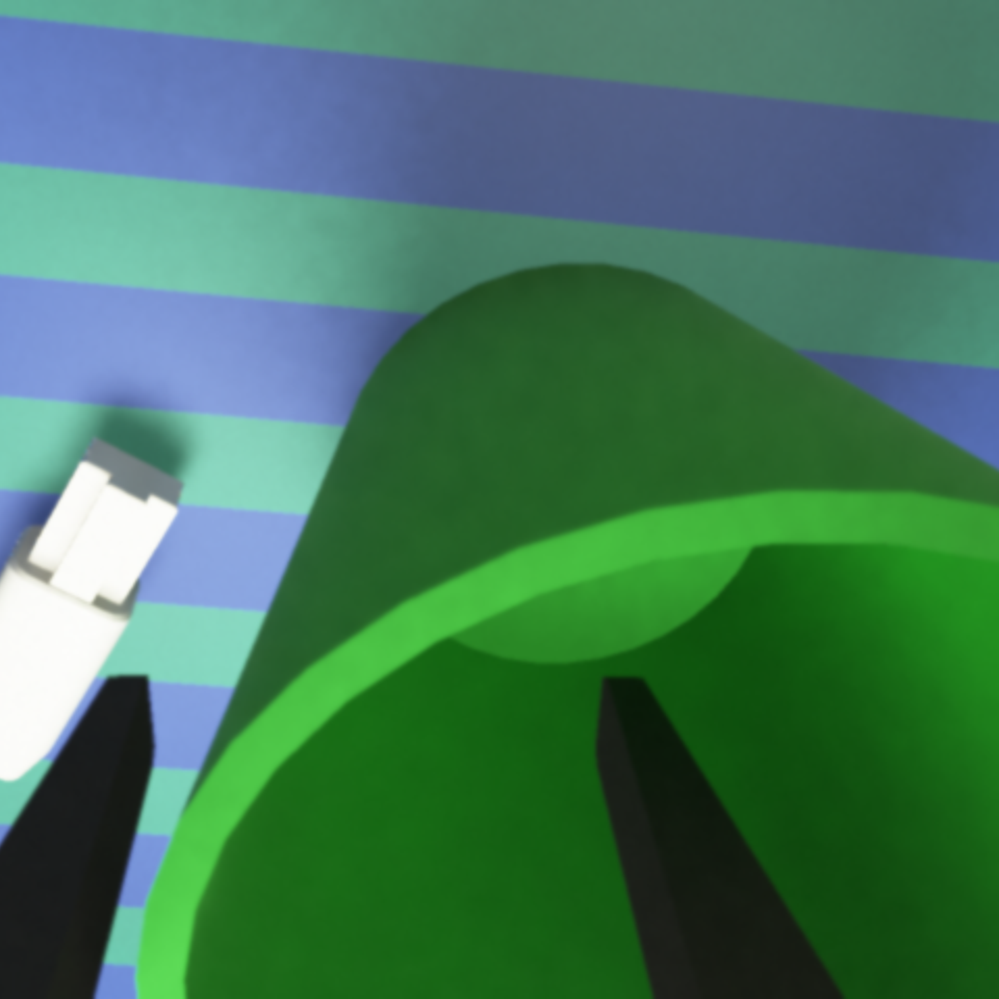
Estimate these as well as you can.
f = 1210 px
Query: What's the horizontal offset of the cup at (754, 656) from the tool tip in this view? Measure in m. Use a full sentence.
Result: For the fingers to line up with the cup at (754, 656), the hand should shift 0.043m to the right.
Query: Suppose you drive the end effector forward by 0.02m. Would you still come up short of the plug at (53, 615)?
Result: yes
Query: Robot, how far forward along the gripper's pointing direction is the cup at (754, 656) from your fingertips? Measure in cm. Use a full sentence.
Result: In the gripper's forward direction, the gap from the tips to the cup at (754, 656) measures 3.5cm.
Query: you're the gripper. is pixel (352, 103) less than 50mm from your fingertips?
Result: no
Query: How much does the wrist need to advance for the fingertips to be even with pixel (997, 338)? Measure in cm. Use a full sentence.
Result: The remaining forward travel before the fingers are even with pixel (997, 338) is 5.0cm.
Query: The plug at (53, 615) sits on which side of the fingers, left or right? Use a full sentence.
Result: Relative to the end effector, the plug at (53, 615) falls on the left.
